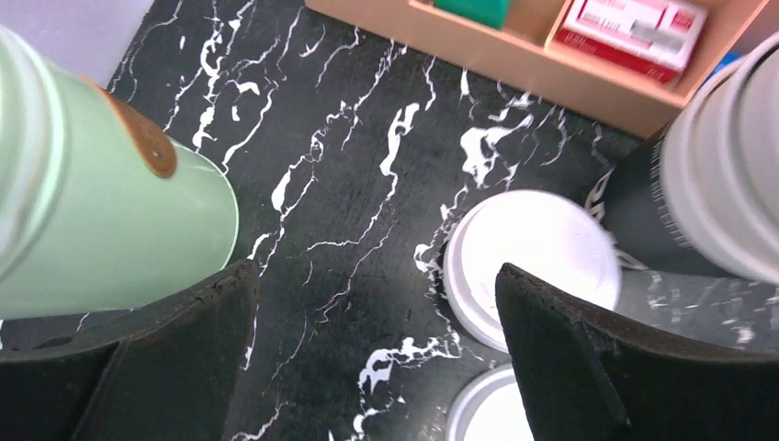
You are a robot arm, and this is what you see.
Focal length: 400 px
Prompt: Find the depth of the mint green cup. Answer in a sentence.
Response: From the viewpoint of this photo, the mint green cup is 0.158 meters away.

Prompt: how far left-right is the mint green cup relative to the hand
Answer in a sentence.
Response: The lateral offset of the mint green cup from the gripper fingertips is 0.104 meters to the left.

